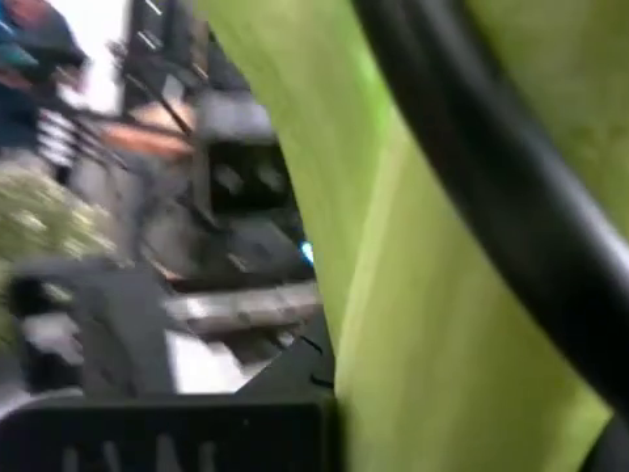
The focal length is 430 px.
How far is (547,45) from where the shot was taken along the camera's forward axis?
0.042 meters

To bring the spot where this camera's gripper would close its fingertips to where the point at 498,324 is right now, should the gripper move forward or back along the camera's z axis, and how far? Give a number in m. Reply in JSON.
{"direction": "back", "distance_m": 0.058}

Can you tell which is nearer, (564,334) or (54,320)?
(564,334)

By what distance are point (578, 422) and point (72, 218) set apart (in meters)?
0.424

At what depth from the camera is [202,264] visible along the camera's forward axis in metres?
0.196

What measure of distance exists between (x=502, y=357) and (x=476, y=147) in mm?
26

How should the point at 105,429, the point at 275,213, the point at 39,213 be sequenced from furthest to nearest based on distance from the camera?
the point at 39,213 > the point at 275,213 > the point at 105,429

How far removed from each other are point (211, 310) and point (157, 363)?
30 millimetres

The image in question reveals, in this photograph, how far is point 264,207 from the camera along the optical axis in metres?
0.192

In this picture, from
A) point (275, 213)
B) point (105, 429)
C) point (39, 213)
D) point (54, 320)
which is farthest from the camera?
point (39, 213)

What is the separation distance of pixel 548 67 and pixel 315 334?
5.4 centimetres

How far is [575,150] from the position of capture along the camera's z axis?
4.4cm

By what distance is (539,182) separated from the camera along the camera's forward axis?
0.146 ft

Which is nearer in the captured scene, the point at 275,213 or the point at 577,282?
the point at 577,282

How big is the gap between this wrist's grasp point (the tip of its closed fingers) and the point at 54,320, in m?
0.130

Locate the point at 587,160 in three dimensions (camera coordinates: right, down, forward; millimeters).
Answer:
(30, -8, 44)

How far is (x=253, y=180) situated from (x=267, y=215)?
0.056 feet

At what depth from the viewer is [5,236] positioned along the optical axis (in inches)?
13.65

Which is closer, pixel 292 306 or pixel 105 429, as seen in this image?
pixel 105 429

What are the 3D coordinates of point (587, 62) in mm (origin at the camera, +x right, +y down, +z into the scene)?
(29, -18, 42)

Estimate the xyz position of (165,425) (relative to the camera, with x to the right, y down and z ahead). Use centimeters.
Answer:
(-1.2, 1.6, 3.6)

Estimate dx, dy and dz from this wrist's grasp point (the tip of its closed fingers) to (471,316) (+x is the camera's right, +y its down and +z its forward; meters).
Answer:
(-0.001, -0.008, -0.056)

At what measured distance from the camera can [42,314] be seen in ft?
0.551

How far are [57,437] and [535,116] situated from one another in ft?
0.179

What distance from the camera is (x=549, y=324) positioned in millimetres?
47

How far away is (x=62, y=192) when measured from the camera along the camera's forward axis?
401 millimetres
